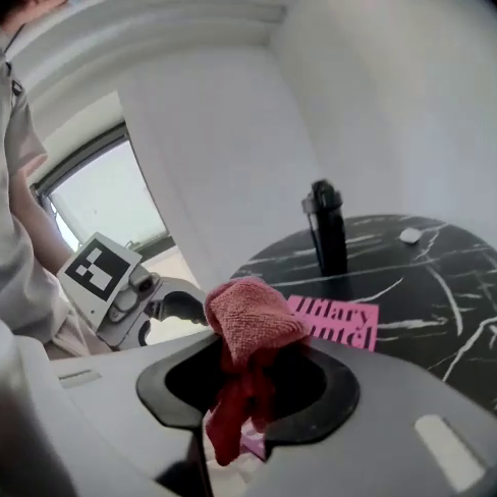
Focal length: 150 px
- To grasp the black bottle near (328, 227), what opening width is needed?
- 7.6 centimetres
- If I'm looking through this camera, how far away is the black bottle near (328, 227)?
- 30.1 centimetres
